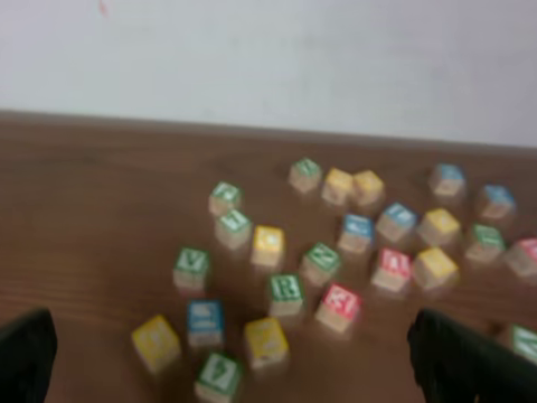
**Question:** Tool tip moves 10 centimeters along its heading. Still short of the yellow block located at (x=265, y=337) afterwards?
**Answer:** yes

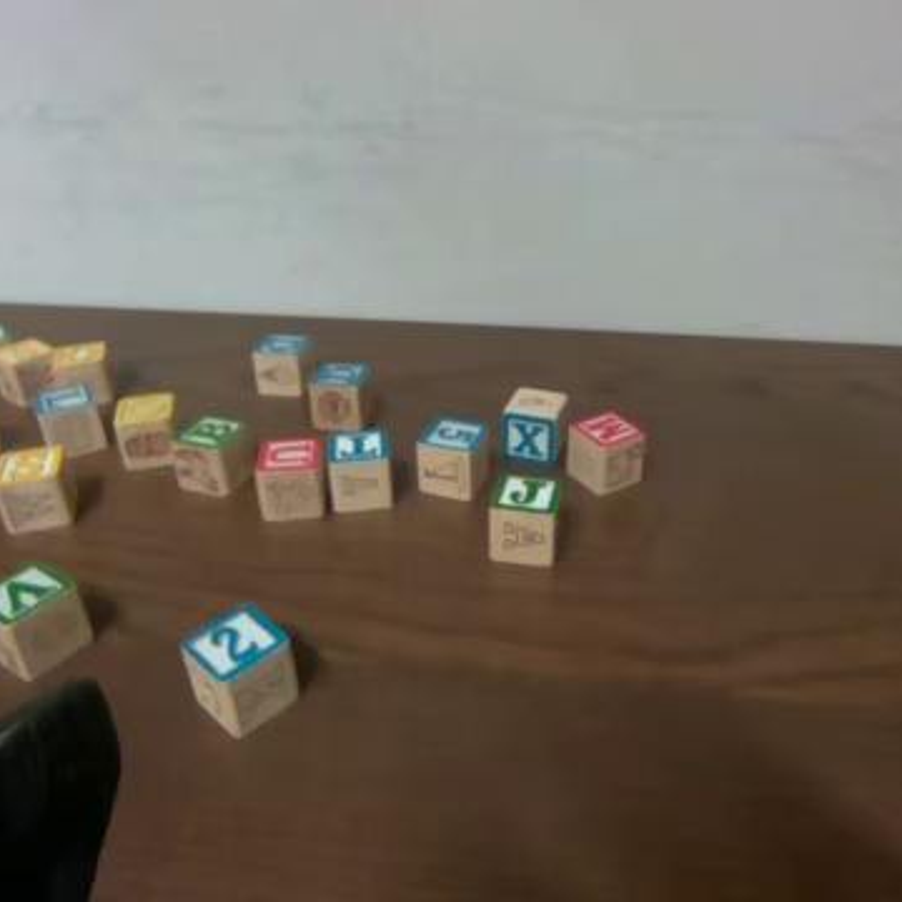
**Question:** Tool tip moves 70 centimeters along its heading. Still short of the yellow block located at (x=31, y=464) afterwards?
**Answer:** no

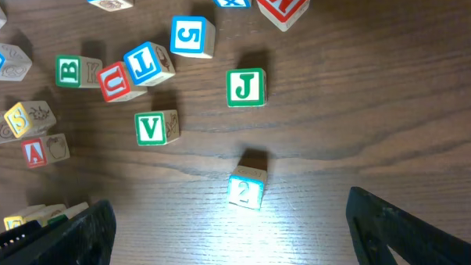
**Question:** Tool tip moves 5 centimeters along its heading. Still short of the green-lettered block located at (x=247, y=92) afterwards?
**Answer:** yes

